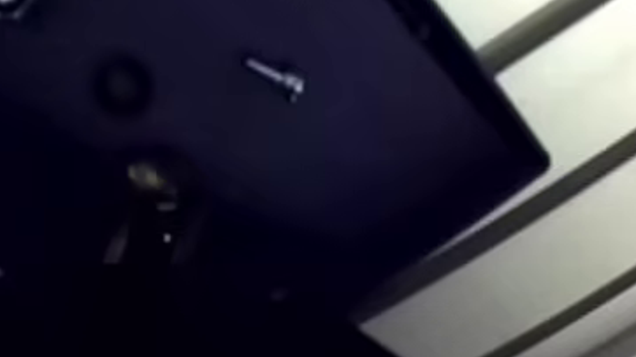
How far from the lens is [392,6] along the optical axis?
15.8cm

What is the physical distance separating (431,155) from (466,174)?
11 mm

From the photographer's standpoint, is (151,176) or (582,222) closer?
(151,176)

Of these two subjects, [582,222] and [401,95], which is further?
[582,222]

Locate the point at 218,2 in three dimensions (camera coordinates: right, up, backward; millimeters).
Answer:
(-24, 42, -157)

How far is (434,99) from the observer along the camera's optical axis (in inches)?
6.72

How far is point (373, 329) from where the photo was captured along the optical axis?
0.219 m

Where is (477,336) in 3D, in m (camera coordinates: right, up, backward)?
(0.055, -0.054, -0.222)

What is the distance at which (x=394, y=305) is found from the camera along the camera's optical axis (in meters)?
0.215

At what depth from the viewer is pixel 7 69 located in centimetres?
16.1

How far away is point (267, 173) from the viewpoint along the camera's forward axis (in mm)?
180

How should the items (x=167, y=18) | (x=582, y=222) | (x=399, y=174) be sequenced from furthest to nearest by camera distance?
(x=582, y=222) → (x=399, y=174) → (x=167, y=18)

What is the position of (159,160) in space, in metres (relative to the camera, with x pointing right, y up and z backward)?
(-0.042, 0.005, -0.177)

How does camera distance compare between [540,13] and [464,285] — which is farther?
[464,285]

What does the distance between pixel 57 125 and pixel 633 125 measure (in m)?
0.164

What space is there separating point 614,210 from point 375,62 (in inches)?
3.77

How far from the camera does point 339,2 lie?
158mm

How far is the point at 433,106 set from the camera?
0.172 metres

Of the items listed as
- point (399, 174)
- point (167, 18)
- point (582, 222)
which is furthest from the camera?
point (582, 222)

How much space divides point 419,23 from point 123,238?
0.086 m

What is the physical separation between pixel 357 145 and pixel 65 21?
0.267ft

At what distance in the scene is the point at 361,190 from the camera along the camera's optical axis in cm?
18.3
